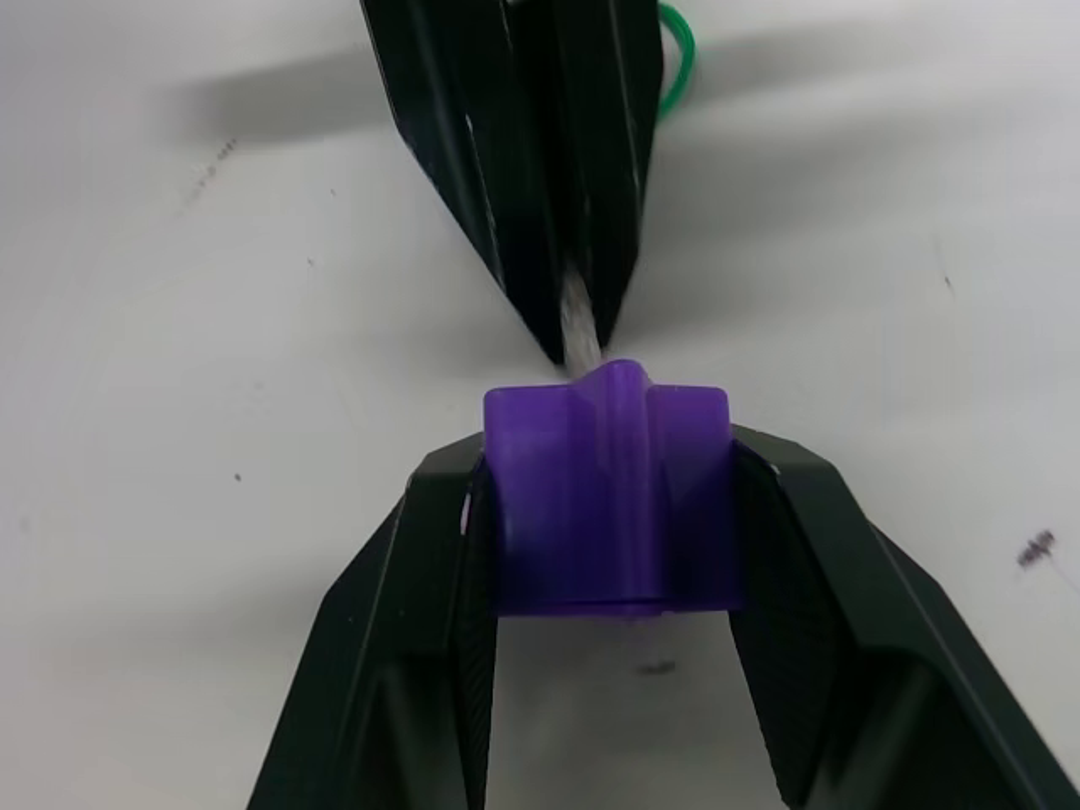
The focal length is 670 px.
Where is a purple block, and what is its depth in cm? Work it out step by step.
Pixel: (613, 496)
Opposite edges: (606, 364), (617, 615)
Size in pixels = √((617 − 606)² + (615 − 364)²) = 251 px
Actual size ≈ 2.9 cm
Distance from the camera = focal length × actual size ÷ size in pixels = 670 × 2.9 ÷ 251 = 7.7 cm
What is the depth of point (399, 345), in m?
0.11
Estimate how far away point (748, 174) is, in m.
0.12
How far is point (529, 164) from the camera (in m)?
0.08
